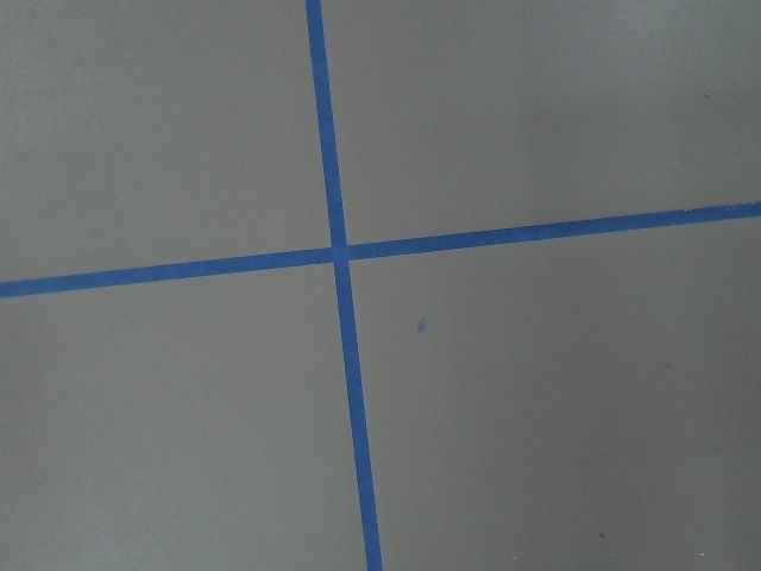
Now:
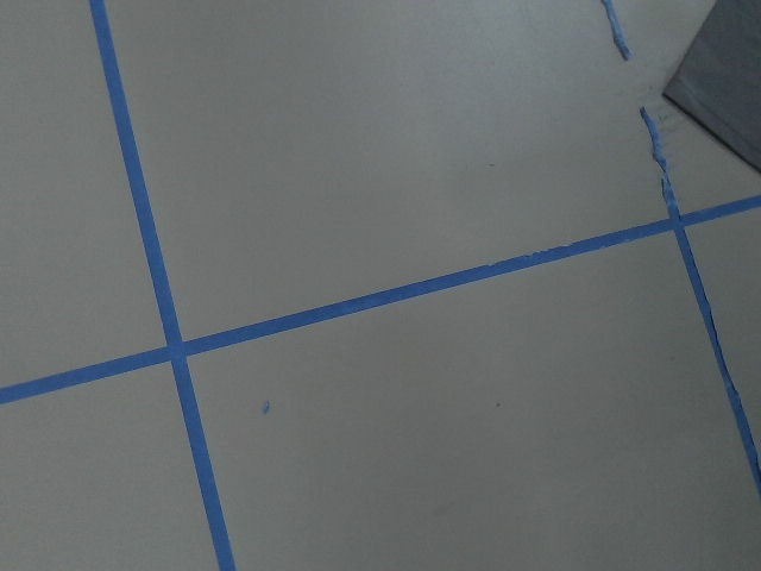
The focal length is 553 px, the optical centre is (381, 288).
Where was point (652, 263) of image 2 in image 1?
out of view
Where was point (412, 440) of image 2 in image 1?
[567, 385]
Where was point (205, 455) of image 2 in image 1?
[356, 362]
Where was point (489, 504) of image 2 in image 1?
[639, 467]
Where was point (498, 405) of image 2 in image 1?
[668, 365]
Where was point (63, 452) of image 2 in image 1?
[223, 335]
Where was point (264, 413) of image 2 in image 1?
[419, 330]
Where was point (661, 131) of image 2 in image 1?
out of view
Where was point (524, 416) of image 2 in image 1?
[695, 382]
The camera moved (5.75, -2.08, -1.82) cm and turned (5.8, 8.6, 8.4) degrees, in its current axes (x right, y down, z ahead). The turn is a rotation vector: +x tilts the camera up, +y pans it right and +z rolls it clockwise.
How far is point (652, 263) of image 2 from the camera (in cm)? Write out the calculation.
In image 1: out of view, so can't triangulate
Estimated depth ≈ 44.5 cm
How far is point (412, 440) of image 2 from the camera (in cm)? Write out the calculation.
In image 1: (567, 385)
Lens distortion: small
With the camera's turn undone = (567, 385) rotated by (-5.8, -8.6, -8.4) degrees = (497, 417)
Disparity in x = 497 - 412 = 85 px
Pixels from centre = 497 - 381 = 116 px
Depth = (focal length · move right - pixels from centre · move ahead) / disparity = (553 · 5.75 - 116 · (-1.82)) / 85 = (3179.75 - (-211.12)) / 85 = 3390.87 / 85 = 39.9 cm
